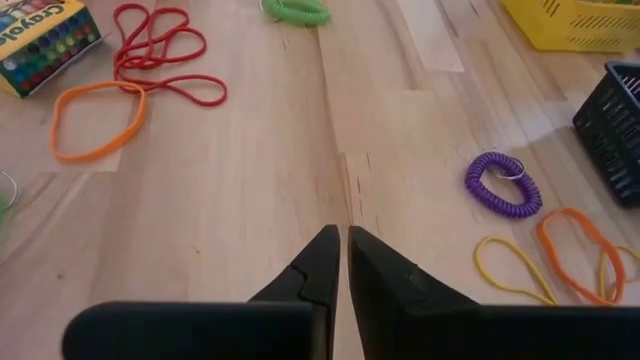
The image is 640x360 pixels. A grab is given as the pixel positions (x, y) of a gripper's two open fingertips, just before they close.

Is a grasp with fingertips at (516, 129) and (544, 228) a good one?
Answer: No

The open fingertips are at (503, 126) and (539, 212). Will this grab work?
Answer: No

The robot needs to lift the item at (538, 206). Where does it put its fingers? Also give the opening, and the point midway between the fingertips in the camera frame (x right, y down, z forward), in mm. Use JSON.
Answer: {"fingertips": [[489, 137], [513, 243]], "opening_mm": 88, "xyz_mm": [132, 3, 231]}

